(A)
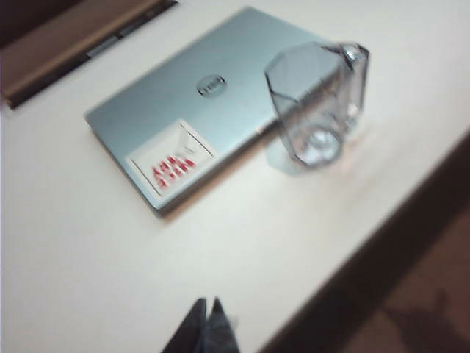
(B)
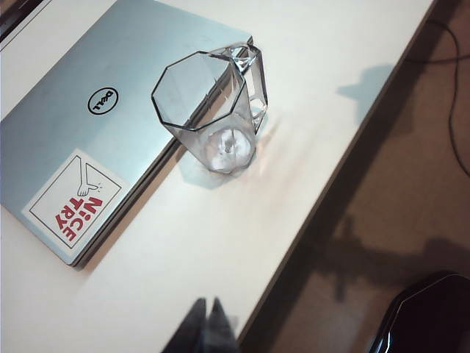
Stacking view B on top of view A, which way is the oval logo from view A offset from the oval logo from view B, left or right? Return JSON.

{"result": "right"}

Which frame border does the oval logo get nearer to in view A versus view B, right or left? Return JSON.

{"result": "right"}

